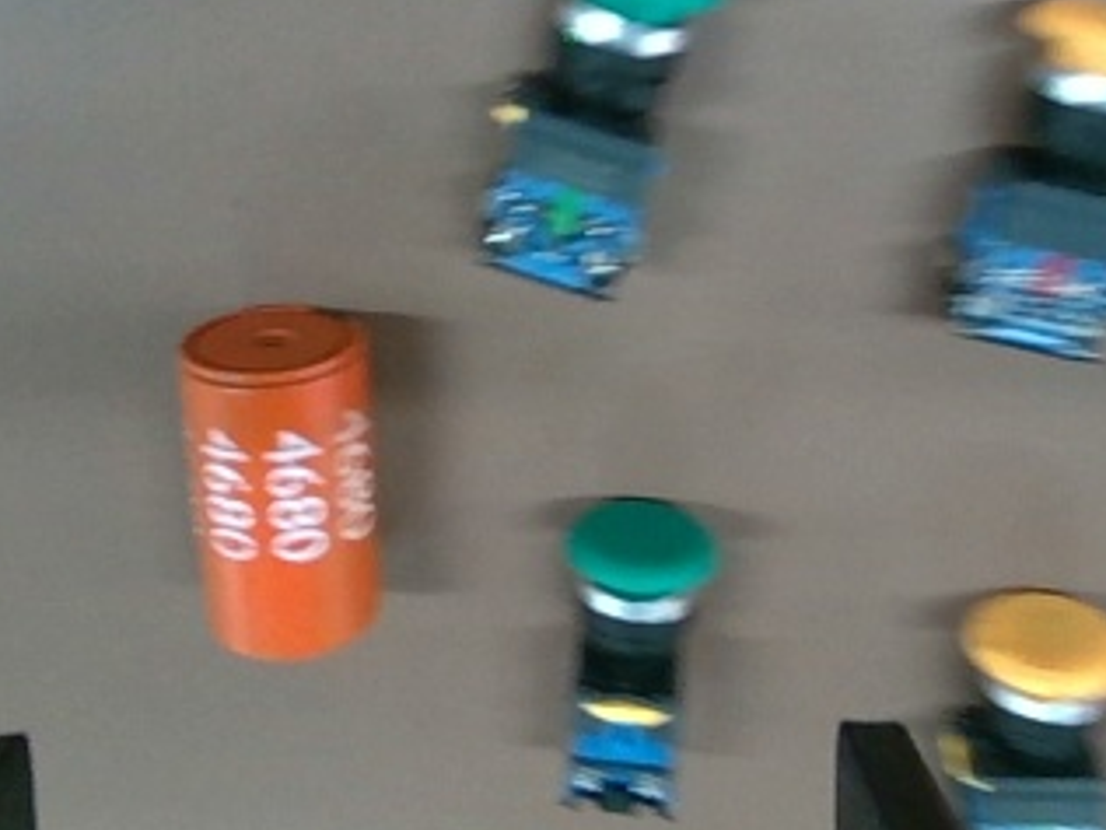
- If you set the orange cylinder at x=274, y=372 next to the green-capped button at x=638, y=548 on a table, which would be smaller? Return JSON.
- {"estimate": "green-capped button"}
- Which direction on screen, down or up, brings the orange cylinder to the yellow button at x=1051, y=649? Return JSON.
- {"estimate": "down"}
- Is the yellow button at x=1051, y=649 found to the left or right of the green-capped button at x=638, y=548 in this wrist-cam image? Return JSON.
- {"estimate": "right"}
- To bring the green-capped button at x=638, y=548 to the yellow-capped button at x=1090, y=36, is the motion to the right or to the left in the image? Return JSON.
- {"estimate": "right"}
- the spot where the orange cylinder at x=274, y=372 is: what camera-relative move (left/right, up/down, forward/back) gets the yellow-capped button at x=1090, y=36 there? (Unit: cm) Count right and up and forward as positive. Return JSON.
- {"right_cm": -18.2, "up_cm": -7.5, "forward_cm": 3.0}
- Judging by the image, which way, down or up, should the yellow-capped button at x=1090, y=36 go to reach the green-capped button at x=638, y=548? Return JSON.
- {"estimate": "down"}
